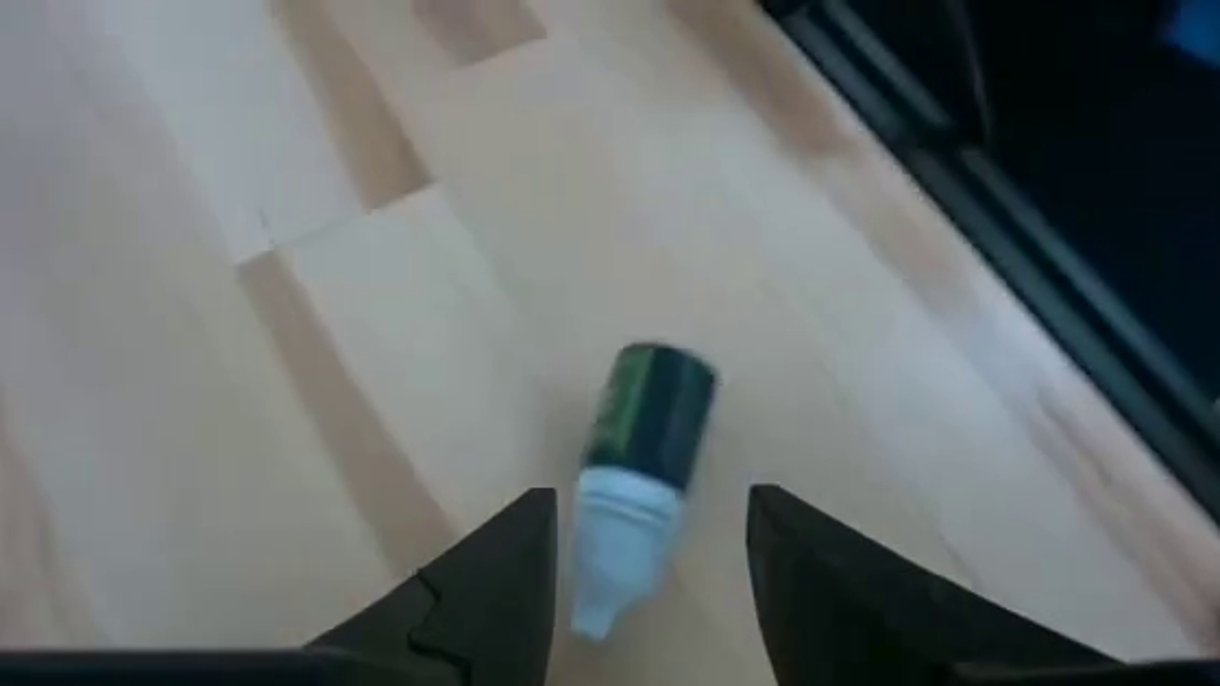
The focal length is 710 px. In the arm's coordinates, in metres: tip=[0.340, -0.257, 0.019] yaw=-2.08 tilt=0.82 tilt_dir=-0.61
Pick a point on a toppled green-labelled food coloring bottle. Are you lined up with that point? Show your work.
Toppled green-labelled food coloring bottle: at (635, 480)
Spot straight below the gripper: (653, 529)
Offset right in the picture ≈ -0.004 m
Offset up in the picture ≈ 0.008 m
Picture right, in the arm's axes = (cos(yaw), sin(yaw)) = (cos(-2.08), sin(-2.08)) = (-0.487, -0.873)
Picture up, in the arm's axes = (-sin(yaw), cos(yaw)) = (0.873, -0.487)
Move = offset right × picture right + offset up × picture up = -0.004 × (-0.487, -0.873) + 0.008 × (0.873, -0.487) = (0.009, 0.000) m
New position = tip + move = (0.340, -0.257) + (0.009, 0.000) = (0.349, -0.257) m
Distance to move = √(0.009² + 0.000²) = 0.009 m
Lined up (within 0.02 m)? 0.009 < 0.02, so yes
